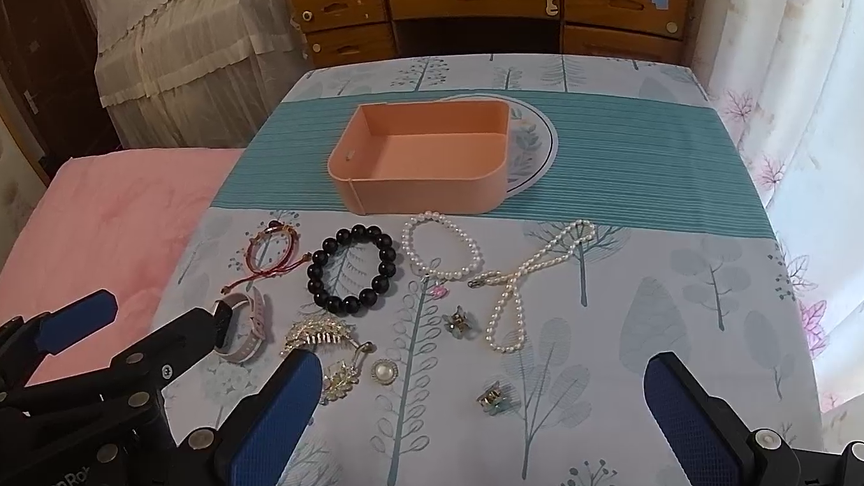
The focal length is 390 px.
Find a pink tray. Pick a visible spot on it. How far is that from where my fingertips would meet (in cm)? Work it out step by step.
Where the fingertips would meet: pixel (485, 357), depth ≈ 12.9 cm
Pink tray: pixel (421, 156), depth ≈ 42.8 cm
Ahead = object depth − fingertip depth = 42.8 − 12.9 = 29.9 cm
Right of the fingertips ≈ -7.0 cm
Down from the fingertips ≈ -14.1 cm
Total distance = √(ahead² + right² + down²) = √(29.9² + (-7.0)² + (-14.1)²) = 33.8 cm
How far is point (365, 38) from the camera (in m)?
1.062
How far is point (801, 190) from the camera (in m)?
0.372
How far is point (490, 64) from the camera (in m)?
0.553
